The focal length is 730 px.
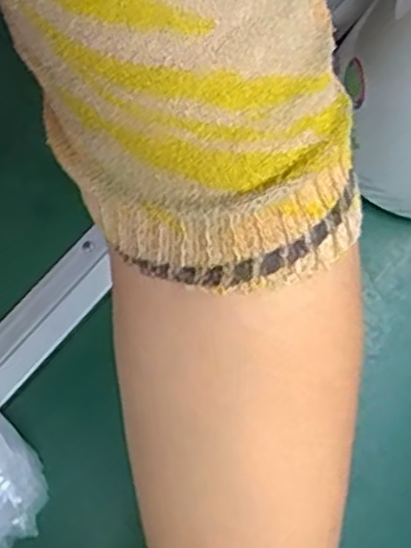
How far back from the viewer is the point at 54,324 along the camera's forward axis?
1.702 feet

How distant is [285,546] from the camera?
0.878 ft

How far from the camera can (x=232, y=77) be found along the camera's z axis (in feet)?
0.682

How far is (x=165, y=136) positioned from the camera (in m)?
0.217

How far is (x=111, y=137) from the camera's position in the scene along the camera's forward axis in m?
0.225

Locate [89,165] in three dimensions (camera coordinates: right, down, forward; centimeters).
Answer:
(-4.0, -3.8, 24.7)

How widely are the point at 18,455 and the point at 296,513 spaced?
232 millimetres

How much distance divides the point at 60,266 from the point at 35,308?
0.034 m

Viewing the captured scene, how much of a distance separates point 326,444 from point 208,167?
0.107m

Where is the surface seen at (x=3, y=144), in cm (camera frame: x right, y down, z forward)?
(-15.3, -9.8, 53.3)

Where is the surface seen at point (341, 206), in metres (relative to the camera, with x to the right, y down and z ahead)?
(0.044, -0.023, 0.242)

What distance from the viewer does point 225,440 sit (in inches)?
10.13

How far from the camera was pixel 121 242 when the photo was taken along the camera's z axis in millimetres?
263

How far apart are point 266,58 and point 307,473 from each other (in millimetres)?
141

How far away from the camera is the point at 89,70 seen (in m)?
0.207

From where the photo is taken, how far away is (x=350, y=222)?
24.6 centimetres

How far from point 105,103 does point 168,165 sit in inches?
1.09

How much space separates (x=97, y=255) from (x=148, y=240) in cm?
27.7
